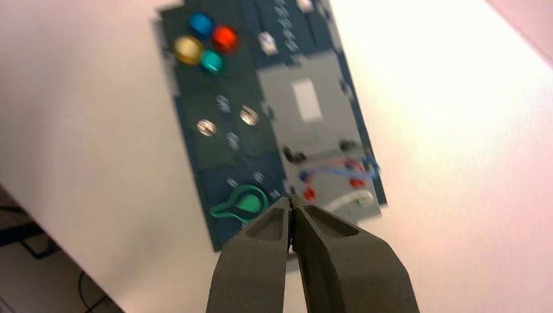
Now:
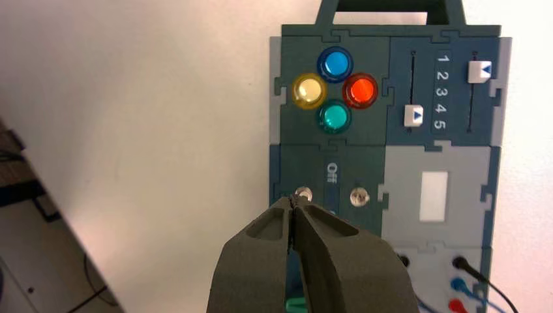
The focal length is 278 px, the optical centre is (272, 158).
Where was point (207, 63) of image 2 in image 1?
[126, 65]
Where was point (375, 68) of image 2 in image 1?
[232, 19]
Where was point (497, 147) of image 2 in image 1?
[341, 51]
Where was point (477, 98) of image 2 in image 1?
[312, 21]
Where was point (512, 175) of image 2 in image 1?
[391, 83]
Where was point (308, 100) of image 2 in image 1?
[191, 56]
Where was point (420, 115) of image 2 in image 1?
[272, 41]
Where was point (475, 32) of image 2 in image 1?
out of view
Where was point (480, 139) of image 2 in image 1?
[325, 48]
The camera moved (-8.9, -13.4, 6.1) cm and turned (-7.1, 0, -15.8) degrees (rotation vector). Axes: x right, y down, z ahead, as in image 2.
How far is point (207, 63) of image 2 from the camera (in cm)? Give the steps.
In image 1: (126, 65)
Lens distortion: small
With the camera's turn undone = (126, 65) rotated by (7.1, 0, 15.8) degrees = (155, -14)
Parallax in y = -14 − 63 = -77 px
Pixels from centre = -14 − 158 = -172 px
Depth = (focal length × move down − pixels from centre × move ahead) ÷ parallax = (278 × (-13.4) − (-172) × 6.1) ÷ (-77) = (-3725.2 − (-1049.2)) ÷ (-77) = -2676 ÷ (-77) = 34.8 cm
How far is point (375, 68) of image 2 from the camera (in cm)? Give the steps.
In image 1: (232, 19)
Lens distortion: small
With the camera's turn undone = (232, 19) rotated by (7.1, 0, 15.8) degrees = (276, -33)
Parallax in y = -33 − 68 = -101 px
Pixels from centre = -33 − 158 = -191 px
Depth = (focal length × move down − pixels from centre × move ahead) ÷ parallax = (278 × (-13.4) − (-191) × 6.1) ÷ (-101) = (-3725.2 − (-1165.1)) ÷ (-101) = -2560.1 ÷ (-101) = 25.3 cm
